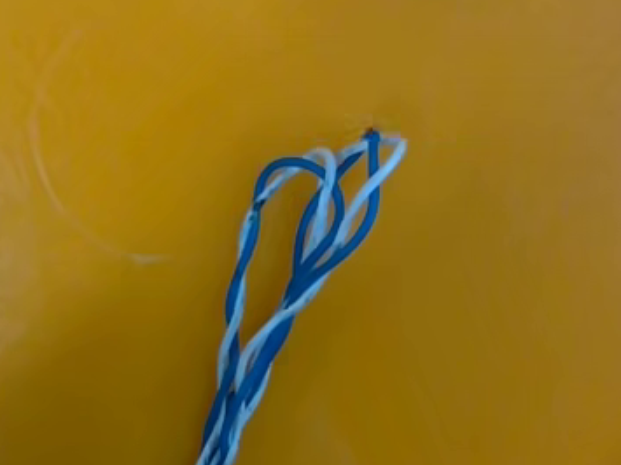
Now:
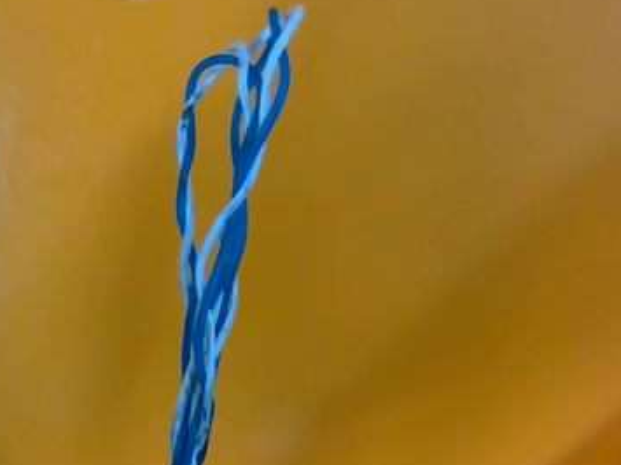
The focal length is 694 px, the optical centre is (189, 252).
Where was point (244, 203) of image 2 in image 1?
moved
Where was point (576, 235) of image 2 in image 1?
out of view
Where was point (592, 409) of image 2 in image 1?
out of view
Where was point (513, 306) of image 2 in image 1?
out of view
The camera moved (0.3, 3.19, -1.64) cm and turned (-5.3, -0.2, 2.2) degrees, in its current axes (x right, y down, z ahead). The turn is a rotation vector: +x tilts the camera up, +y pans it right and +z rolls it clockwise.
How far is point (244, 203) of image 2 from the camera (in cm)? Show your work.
In image 1: it moved, so can't triangulate
Depth: about 11.9 cm
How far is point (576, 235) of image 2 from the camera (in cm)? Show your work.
In image 1: out of view, so can't triangulate
Depth: about 12.5 cm
